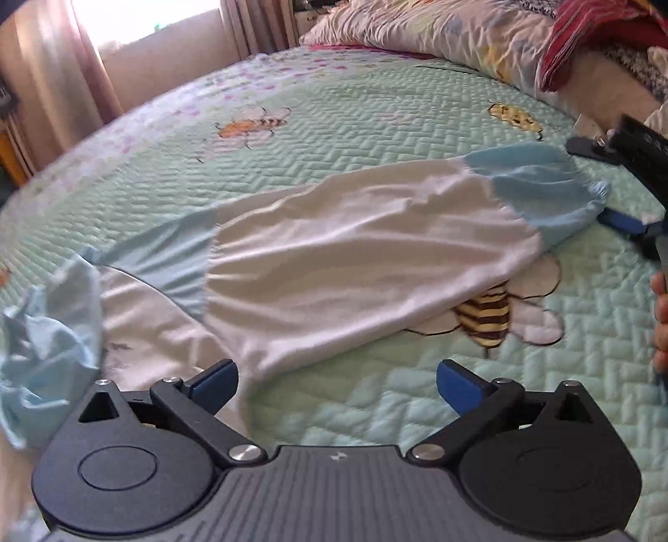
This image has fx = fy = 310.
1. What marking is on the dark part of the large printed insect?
It has dark and yellowish stripes.
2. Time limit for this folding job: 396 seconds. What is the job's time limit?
396 seconds
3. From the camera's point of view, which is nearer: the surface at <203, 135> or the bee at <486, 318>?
the bee at <486, 318>
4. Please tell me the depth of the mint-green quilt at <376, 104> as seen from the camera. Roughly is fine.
415mm
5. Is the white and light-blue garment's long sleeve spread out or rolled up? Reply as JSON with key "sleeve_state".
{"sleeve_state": "spread out"}
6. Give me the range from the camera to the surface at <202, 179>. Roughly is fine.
342mm
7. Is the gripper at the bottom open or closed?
The gripper is open, with its two fingers spread apart.
